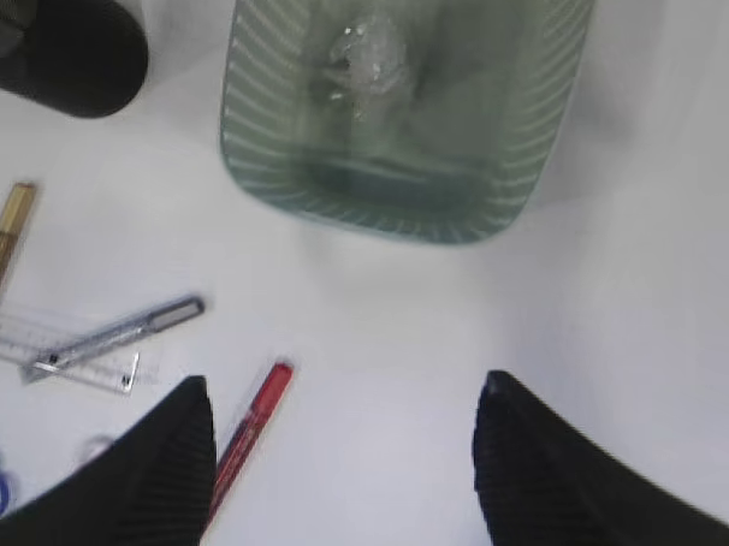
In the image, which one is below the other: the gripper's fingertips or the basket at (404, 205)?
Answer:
The gripper's fingertips.
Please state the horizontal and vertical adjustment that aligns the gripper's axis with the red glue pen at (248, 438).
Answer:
Left 5.4 cm / down 17.2 cm.
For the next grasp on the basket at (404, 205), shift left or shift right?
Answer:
Right.
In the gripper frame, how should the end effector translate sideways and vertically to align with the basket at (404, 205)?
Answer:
Right 4.3 cm / down 4.0 cm.
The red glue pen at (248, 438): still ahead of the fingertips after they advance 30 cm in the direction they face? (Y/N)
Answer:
N.
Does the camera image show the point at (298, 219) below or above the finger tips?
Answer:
Above.
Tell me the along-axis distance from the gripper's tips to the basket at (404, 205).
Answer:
Approximately 23.7 cm.
